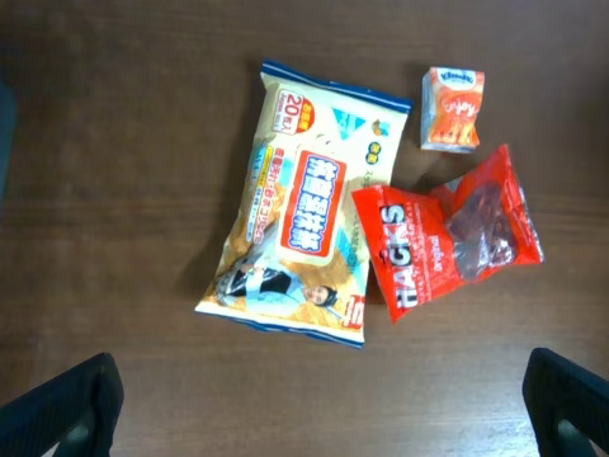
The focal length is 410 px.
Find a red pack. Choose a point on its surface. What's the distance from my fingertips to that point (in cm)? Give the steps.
Where the fingertips would meet: at (321, 375), depth ≈ 9.5 cm
Red pack: at (447, 235), depth ≈ 34.3 cm
Forward = object depth - fingertip depth = 34.3 - 9.5 = 24.8 cm
Right of the fingertips ≈ 10.2 cm
Down from the fingertips ≈ -2.9 cm
Straight-line distance = √(forward² + right² + down²) = √(24.8² + 10.2² + (-2.9)²) = 27.0 cm
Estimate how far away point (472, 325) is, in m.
0.38
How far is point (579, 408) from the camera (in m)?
0.08
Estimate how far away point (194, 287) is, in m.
0.35
